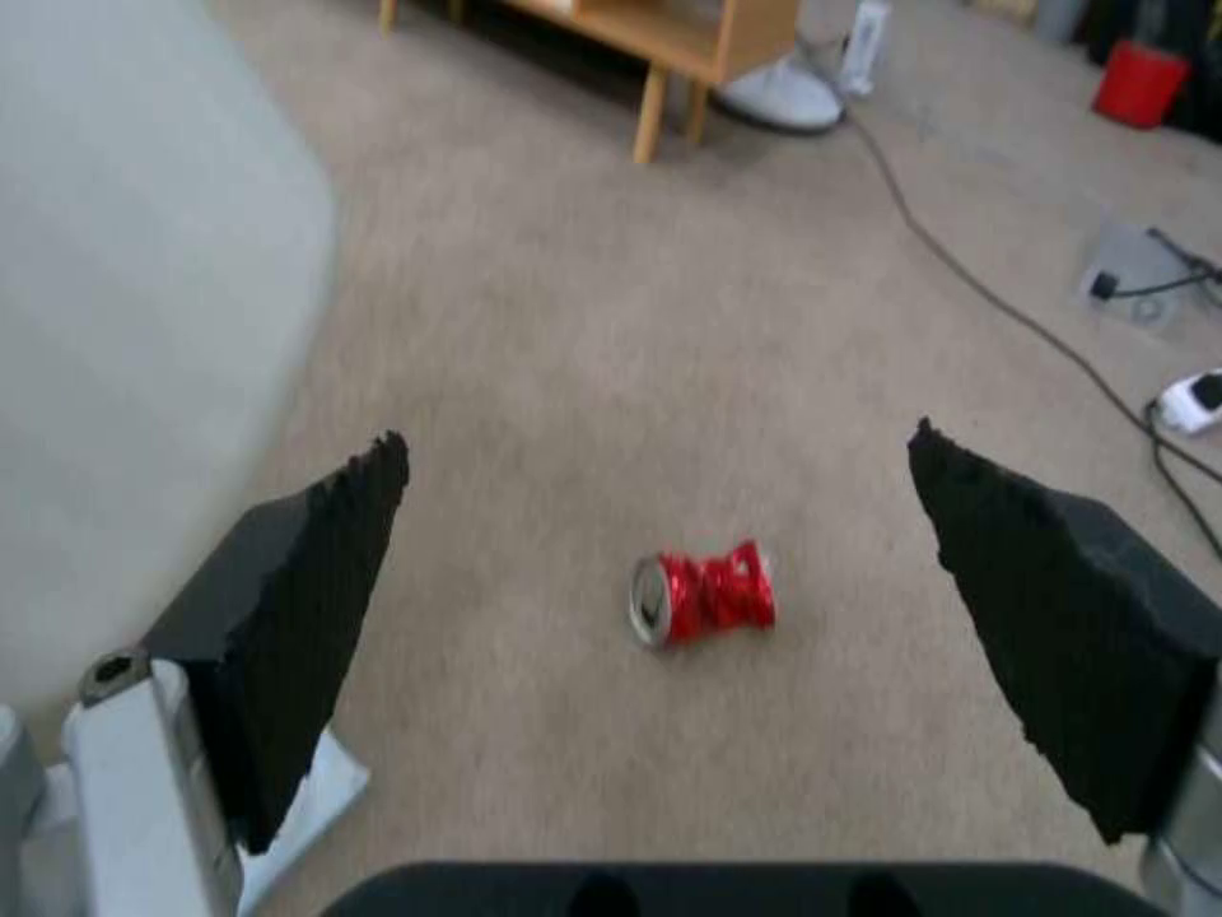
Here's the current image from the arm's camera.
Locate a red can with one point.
(705,595)
